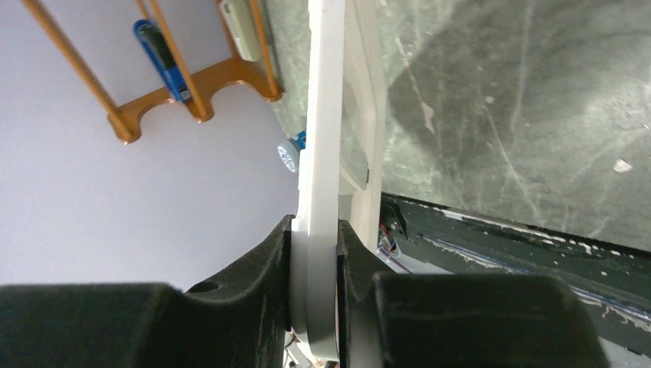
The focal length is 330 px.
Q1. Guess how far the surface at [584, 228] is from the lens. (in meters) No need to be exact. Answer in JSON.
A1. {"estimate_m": 0.28}

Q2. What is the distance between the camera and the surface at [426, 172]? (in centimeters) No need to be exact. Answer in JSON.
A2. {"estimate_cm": 42}

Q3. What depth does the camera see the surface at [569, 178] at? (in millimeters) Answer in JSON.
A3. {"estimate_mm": 266}

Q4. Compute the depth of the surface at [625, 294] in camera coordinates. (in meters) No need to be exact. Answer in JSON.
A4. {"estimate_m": 0.28}

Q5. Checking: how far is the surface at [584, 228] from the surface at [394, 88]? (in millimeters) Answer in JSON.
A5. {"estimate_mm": 231}

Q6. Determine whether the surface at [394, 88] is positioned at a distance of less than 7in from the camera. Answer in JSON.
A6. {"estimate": false}

